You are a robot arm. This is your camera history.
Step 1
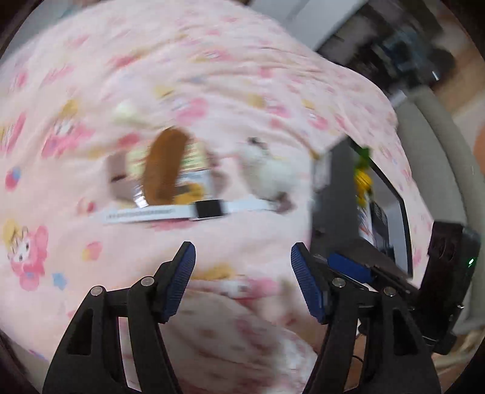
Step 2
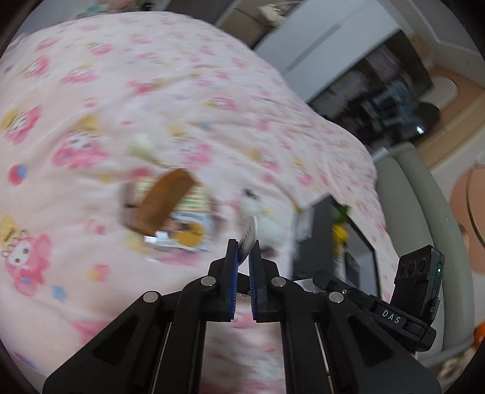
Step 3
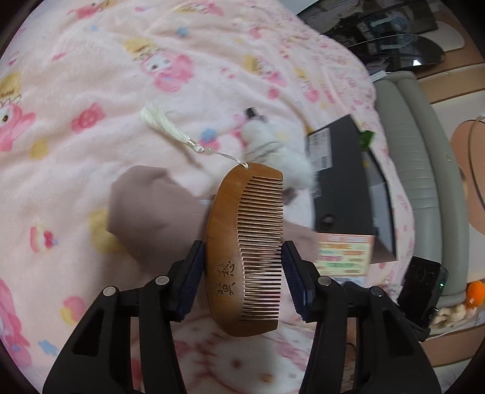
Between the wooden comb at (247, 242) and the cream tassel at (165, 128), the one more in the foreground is the wooden comb.
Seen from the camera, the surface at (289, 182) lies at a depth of 21 cm.
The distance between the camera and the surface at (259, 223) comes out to 12 cm.
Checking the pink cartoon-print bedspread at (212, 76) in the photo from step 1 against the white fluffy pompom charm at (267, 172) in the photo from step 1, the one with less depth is the white fluffy pompom charm.
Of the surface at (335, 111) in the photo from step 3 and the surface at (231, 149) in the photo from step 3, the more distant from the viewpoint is the surface at (335, 111) in the photo from step 3.
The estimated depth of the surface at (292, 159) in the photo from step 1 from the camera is 34 cm.
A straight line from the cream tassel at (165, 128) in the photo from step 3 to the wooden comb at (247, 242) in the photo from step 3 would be 13 cm long.
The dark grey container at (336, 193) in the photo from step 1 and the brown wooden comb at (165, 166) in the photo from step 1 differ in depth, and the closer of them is the brown wooden comb.
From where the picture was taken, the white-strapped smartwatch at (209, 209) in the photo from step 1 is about 23 cm away.
